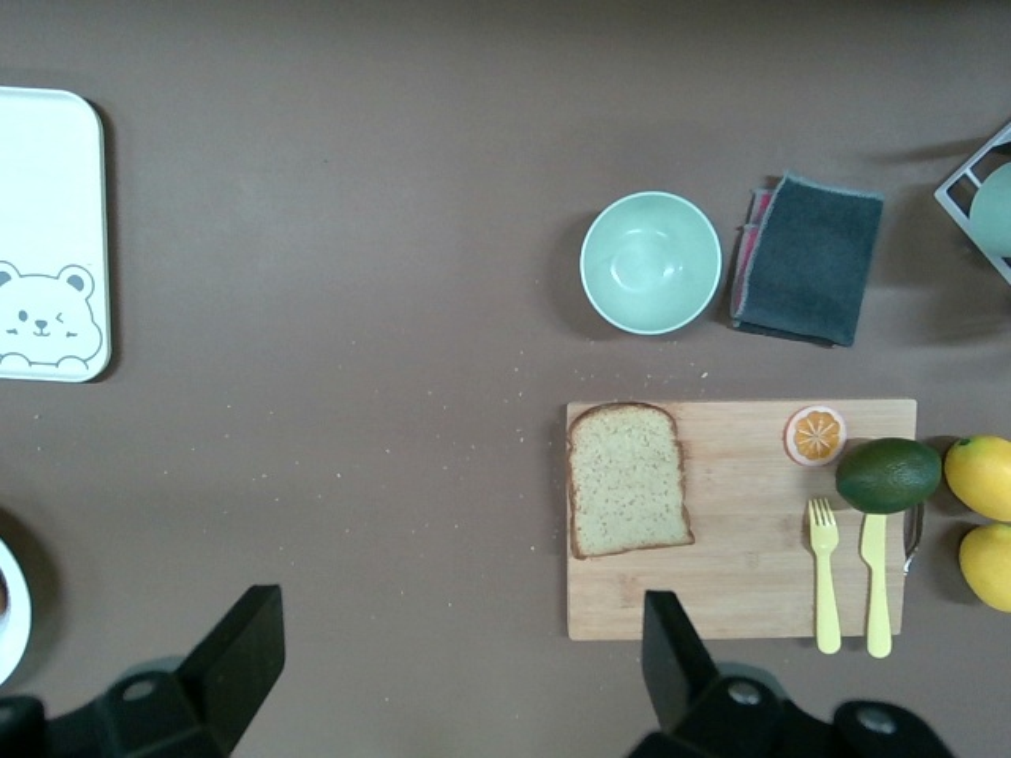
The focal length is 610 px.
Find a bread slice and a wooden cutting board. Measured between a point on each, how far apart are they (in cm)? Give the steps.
Bread slice: pixel (626, 474), depth ≈ 56.3 cm
Wooden cutting board: pixel (743, 583), depth ≈ 59.3 cm
Gap across the image ≈ 16.4 cm
Depth gap = 59.3 - 56.3 = 3.0 cm
Total distance = √(gap across the image² + depth gap²) = √(16.4² + 3.0²) = 16.7 cm
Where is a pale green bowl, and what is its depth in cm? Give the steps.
Position in the image: (651, 259)
Edges: (599, 313), (700, 213)
Size in pixels = √((700 - 599)² + (313 - 213)²) = 142 px
Real size ≈ 11.8 cm
Depth = focal length · real size / size in pixels = 610 · 11.8 / 142 = 50.7 cm
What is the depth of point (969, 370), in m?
0.574
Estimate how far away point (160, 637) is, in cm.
62.6
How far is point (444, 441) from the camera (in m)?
0.594
